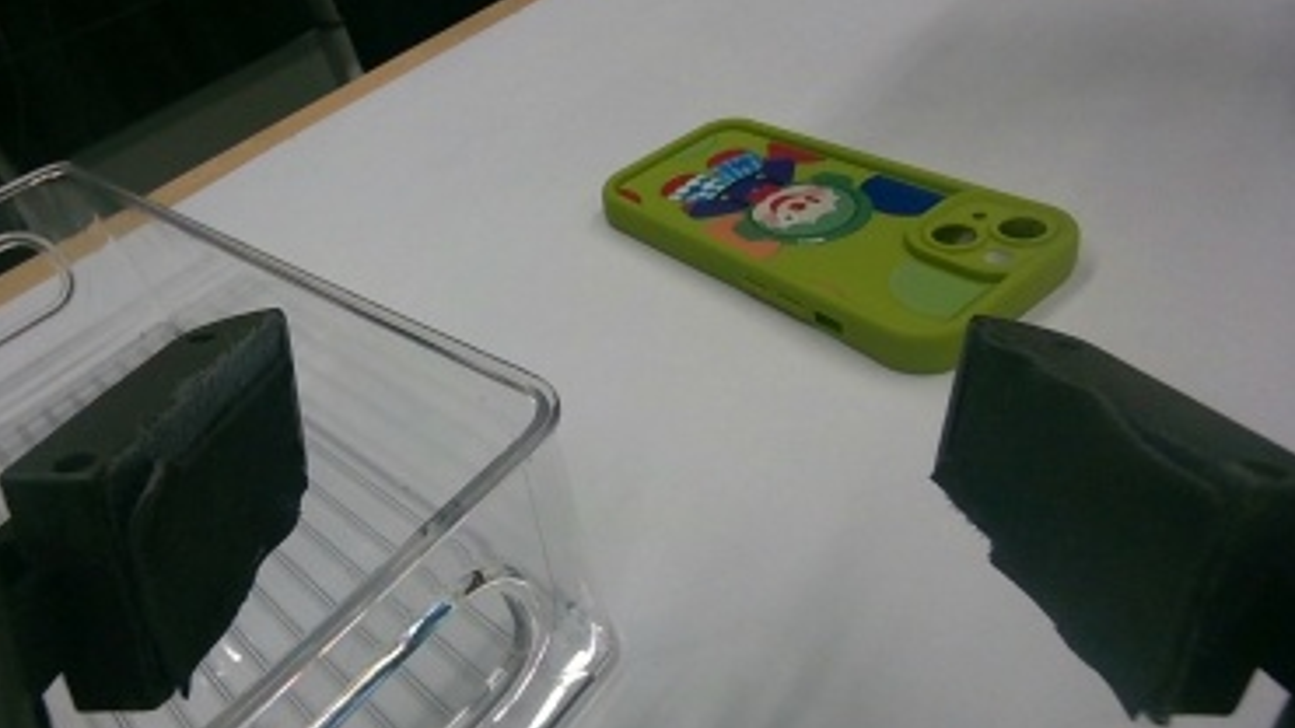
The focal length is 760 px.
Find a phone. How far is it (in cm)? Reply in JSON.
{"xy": [883, 250], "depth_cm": 23.5}
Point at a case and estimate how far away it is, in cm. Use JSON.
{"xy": [428, 670], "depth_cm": 17.1}
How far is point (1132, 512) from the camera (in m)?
0.070
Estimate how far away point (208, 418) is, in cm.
8.1
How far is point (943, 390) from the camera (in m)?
0.202
